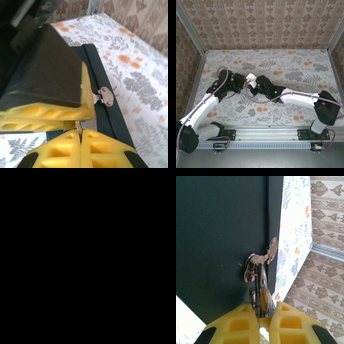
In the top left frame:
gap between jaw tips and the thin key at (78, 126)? My estimate: 8 mm.
